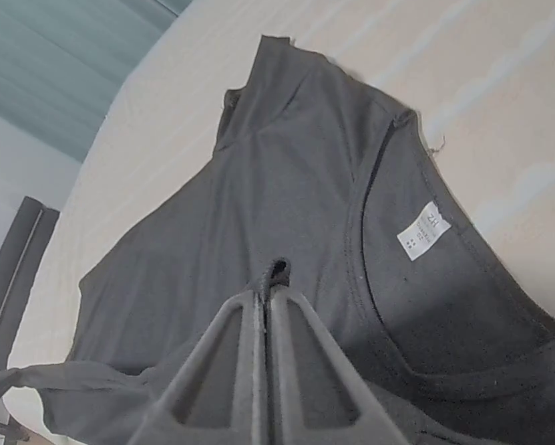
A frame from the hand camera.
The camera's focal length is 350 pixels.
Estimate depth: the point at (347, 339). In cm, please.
The point at (347, 339) sits about 21.2 centimeters away.
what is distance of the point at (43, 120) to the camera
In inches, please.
It's about 85.4 inches away.
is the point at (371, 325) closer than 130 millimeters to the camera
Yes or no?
no
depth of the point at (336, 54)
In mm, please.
The camera is 322 millimeters from the point at (336, 54).
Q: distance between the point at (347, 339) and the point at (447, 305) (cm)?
Close to 6.4 centimeters.
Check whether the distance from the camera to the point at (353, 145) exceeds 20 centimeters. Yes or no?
yes
